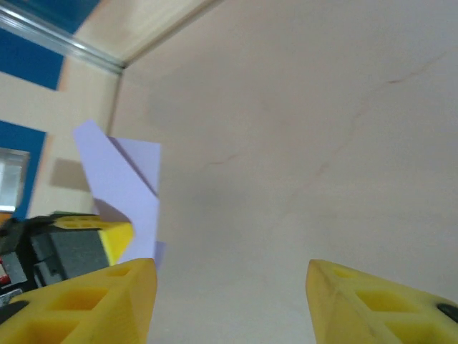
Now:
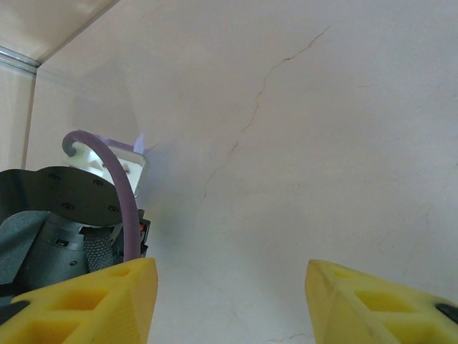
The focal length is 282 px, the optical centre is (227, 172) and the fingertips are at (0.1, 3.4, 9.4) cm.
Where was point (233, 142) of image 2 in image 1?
[323, 162]
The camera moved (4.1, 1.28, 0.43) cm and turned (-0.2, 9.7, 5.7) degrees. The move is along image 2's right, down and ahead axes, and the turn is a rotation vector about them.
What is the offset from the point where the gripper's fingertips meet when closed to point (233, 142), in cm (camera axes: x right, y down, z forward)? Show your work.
In image 1: (323, 162)
Lens distortion: small
Without the rotation = (323, 162) rotated by (0.2, -9.7, -5.7) degrees = (271, 155)
Parallax in x = 271 - 233 = 38 px
Pixels from centre = 271 - 227 = 44 px
Depth = (focal length * move right - pixels from centre * move ahead) / parallax = (282 * 4.1 - 44 * 0.43) / 38 = (1156.2 - 18.92) / 38 = 1137.28 / 38 = 29.9 cm
Right of the camera = (x - centre x) * depth / focal length = (233 - 227) * 29.9 / 282 = 0.6 cm
Down from the camera = (y - centre y) * depth / focal length = (142 - 172) * 29.9 / 282 = -3.2 cm
Offset = (right, down, depth) - fingertips = (0.6, -3.2, 29.9) - (0.1, 3.4, 9.4) = (0.5, -6.6, 20.5) cm
Between the fingers? no
